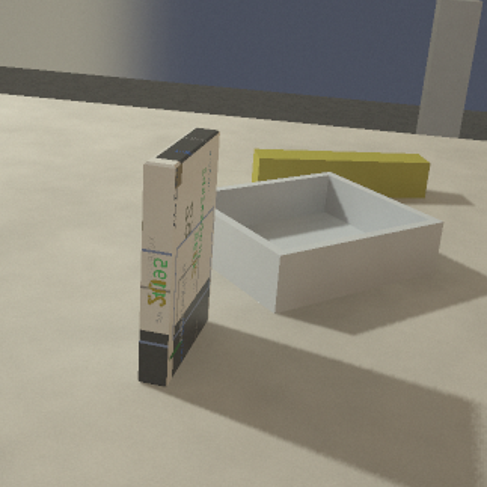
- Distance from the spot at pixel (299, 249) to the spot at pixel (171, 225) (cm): 8.7 cm
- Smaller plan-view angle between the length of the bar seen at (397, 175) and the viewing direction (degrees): 80 deg
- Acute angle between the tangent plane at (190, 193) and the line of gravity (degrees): 0 deg
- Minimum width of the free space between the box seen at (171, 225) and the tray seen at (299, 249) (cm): 2.8 cm
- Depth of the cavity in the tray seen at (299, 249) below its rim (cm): 2.1 cm
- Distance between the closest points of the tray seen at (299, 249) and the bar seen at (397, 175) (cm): 3.4 cm
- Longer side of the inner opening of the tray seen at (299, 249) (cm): 8.6 cm
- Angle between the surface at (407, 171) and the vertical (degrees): 2 deg
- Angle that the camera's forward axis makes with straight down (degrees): 68 deg
